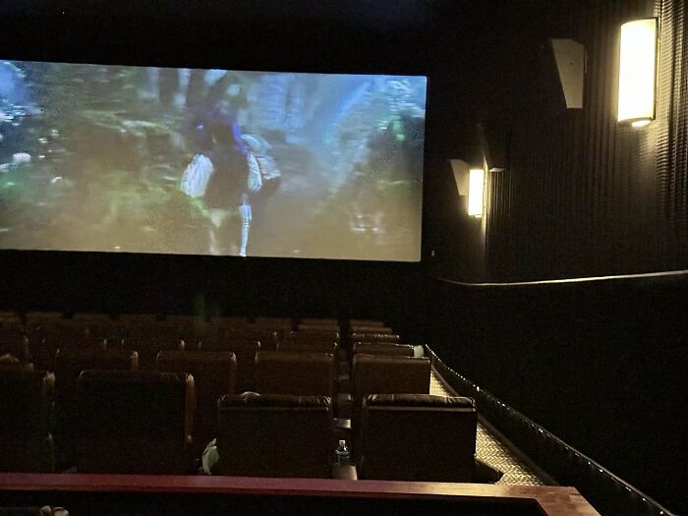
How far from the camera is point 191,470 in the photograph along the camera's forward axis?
8.98ft

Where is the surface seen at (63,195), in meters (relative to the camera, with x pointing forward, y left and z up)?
(10.27, 4.04, 0.91)

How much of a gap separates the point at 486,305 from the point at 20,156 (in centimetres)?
735

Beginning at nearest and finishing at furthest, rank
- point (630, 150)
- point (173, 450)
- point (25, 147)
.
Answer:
point (173, 450)
point (630, 150)
point (25, 147)

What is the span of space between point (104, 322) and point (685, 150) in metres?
6.05

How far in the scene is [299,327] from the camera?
315 inches

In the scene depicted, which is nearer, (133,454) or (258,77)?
(133,454)

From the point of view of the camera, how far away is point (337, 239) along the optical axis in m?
10.5

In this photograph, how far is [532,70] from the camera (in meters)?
5.46

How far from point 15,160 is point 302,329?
5.30 m

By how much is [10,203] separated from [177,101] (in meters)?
2.80

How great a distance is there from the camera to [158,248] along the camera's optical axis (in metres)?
10.4

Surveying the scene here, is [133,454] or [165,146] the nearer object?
[133,454]

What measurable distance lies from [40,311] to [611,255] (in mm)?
9585

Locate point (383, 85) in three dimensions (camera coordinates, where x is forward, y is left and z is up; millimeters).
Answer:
(10398, -581, 2524)

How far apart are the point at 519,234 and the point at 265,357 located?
2601 millimetres

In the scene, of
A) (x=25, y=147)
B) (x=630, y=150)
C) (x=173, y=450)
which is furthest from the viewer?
(x=25, y=147)

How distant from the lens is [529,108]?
549 centimetres

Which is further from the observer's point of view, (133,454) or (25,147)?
(25,147)

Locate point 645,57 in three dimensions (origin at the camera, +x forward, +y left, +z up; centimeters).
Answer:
(313, -132, 88)

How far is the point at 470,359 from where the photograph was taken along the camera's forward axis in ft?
22.2

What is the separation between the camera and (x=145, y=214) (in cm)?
1033

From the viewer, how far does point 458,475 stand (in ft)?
8.32
